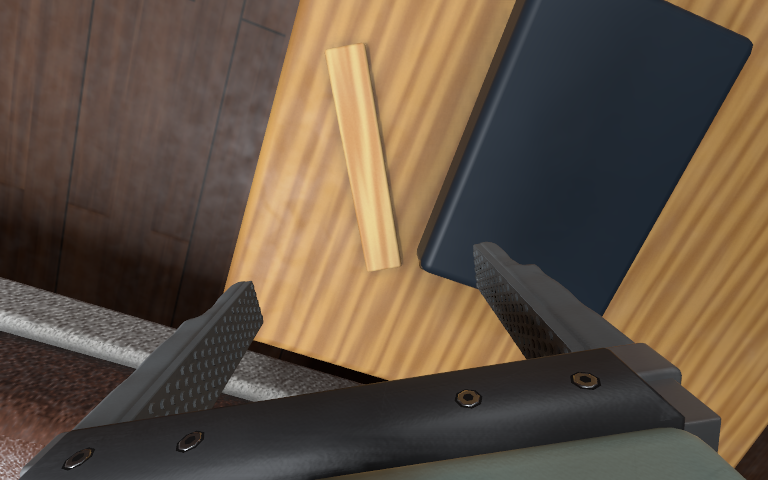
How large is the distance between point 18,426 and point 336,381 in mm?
502

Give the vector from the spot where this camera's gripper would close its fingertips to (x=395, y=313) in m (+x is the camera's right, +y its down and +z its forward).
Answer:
(0.022, 0.061, 0.225)

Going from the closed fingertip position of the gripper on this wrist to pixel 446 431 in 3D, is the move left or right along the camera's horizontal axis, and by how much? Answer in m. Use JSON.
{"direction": "right", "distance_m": 0.019}

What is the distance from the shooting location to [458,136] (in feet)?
1.179

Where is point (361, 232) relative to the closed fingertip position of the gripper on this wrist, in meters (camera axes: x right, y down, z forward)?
(-0.014, -0.030, 0.192)

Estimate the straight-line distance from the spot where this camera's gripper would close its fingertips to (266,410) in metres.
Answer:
0.115

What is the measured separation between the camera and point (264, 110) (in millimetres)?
1083

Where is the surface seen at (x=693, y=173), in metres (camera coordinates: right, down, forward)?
(0.318, -0.068, 0.373)

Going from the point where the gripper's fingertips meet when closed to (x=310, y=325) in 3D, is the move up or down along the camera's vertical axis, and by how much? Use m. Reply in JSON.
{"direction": "down", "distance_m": 0.075}

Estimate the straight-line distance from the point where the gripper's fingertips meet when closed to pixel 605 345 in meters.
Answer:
0.115

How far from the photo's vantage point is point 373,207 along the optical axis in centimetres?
36.9

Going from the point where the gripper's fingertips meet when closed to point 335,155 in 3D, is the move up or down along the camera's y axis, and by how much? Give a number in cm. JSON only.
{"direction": "up", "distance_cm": 10.7}

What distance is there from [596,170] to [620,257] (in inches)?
3.21

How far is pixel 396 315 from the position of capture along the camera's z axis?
410mm

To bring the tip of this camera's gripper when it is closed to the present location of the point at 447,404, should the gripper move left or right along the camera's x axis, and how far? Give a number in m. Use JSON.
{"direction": "right", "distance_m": 0.020}

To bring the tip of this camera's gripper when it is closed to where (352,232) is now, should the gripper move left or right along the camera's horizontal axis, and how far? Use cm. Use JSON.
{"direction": "left", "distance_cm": 2.4}

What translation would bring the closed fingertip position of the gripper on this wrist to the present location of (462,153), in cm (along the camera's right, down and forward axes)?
(7.4, -9.4, 11.8)

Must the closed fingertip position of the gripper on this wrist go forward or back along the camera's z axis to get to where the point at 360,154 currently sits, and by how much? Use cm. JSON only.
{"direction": "forward", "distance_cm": 17.1}

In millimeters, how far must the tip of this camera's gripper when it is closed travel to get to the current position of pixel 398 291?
222

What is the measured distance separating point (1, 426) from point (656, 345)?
881 millimetres
